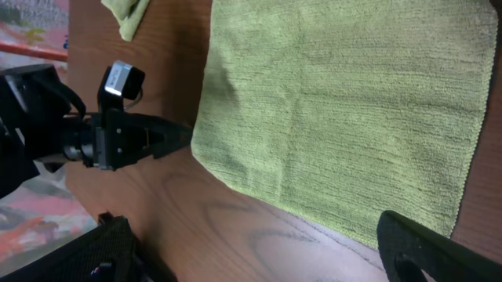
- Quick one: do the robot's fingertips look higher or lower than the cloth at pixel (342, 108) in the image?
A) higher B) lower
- B
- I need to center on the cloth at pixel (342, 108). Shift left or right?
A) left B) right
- B
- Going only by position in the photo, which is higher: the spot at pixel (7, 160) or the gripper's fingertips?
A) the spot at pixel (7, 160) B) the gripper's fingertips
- A
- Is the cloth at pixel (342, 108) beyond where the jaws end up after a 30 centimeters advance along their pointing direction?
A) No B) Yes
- A
